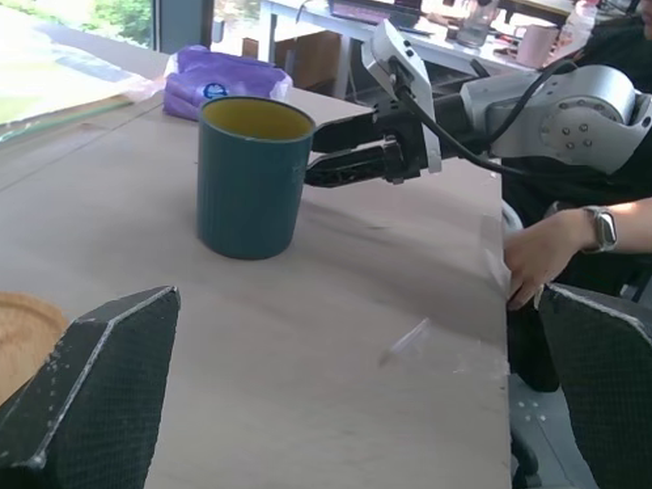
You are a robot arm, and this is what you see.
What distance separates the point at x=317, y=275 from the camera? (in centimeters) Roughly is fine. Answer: 37
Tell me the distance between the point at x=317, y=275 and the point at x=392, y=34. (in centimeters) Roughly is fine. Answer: 17
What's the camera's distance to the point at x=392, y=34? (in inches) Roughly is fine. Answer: 14
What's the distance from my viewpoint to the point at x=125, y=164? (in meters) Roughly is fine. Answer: 0.46
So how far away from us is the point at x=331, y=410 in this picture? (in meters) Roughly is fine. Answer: 0.27
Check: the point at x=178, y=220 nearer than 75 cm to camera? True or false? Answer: True
